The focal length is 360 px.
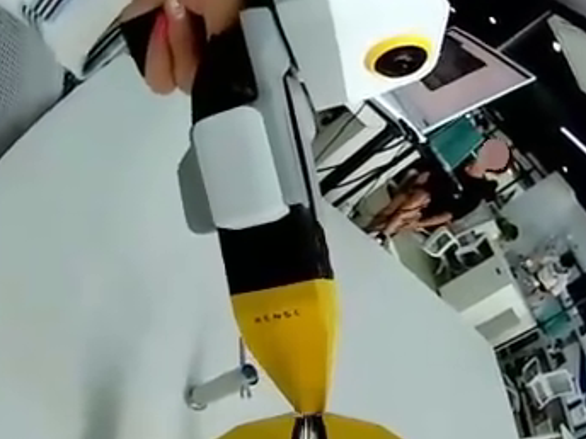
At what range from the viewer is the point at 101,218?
0.251 m

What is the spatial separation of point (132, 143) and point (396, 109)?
397mm

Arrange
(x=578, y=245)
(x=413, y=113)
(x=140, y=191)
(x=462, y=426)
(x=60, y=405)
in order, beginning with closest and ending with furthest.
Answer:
1. (x=60, y=405)
2. (x=140, y=191)
3. (x=462, y=426)
4. (x=413, y=113)
5. (x=578, y=245)

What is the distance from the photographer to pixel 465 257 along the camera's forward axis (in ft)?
11.109

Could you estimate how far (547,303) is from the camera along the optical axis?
329.0cm

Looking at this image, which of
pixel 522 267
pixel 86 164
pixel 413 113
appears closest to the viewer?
pixel 86 164

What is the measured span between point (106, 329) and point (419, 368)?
452 mm

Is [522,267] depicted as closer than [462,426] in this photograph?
No

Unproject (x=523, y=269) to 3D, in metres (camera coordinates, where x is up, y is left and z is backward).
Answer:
(-0.557, -2.895, -3.834)

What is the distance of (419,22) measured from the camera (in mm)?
111

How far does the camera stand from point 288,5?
98 mm

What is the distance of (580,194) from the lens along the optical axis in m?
4.507

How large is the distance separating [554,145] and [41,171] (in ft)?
21.285

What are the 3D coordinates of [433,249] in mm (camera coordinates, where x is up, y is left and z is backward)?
(-195, -991, -2408)

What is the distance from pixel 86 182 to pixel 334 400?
30.1cm

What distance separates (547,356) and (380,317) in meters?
4.795

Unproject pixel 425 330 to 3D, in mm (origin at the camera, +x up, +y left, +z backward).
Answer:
(-193, -235, -588)

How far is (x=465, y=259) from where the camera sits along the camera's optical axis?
3386mm

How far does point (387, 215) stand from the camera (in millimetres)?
2209

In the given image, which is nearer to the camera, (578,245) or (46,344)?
(46,344)

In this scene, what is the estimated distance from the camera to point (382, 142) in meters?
0.786

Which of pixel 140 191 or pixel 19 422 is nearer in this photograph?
pixel 19 422

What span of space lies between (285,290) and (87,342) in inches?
6.43
